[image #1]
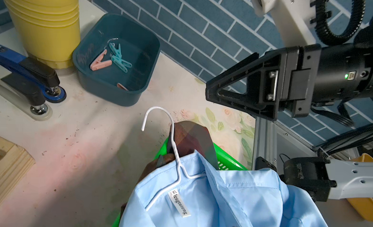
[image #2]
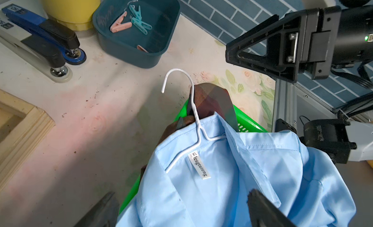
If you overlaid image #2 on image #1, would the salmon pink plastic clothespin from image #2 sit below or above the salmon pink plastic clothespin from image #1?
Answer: above
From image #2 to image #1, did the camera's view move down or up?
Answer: up
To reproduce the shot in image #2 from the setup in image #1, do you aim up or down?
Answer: down
